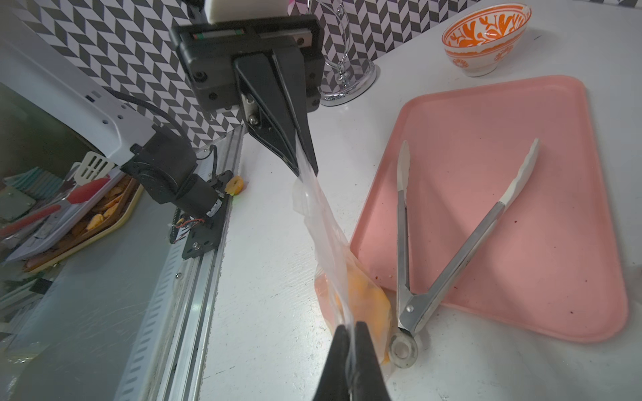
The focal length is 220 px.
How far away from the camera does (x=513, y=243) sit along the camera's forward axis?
205 mm

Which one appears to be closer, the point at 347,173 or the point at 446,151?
the point at 446,151

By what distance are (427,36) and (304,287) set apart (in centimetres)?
59.4

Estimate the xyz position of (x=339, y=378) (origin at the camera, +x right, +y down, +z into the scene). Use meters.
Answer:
(0.000, 0.046, 0.066)

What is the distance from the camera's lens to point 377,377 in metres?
0.07

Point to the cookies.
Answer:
[364, 295]

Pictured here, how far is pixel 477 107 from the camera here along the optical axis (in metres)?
0.33

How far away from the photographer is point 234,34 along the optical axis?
147mm

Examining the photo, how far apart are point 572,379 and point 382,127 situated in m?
0.35

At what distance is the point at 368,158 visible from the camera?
36.1cm

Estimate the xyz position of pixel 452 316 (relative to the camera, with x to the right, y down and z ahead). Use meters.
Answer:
(0.098, 0.086, 0.192)

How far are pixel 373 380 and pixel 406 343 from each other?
0.14 metres

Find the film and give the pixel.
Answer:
(327,222)

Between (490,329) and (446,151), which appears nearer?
(490,329)

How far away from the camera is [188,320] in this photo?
31.2 cm

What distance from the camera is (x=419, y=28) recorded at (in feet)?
1.91

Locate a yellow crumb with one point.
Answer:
(234,184)

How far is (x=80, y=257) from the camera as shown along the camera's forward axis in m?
0.53

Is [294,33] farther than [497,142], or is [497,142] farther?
[497,142]

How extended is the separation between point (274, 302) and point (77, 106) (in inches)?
13.20
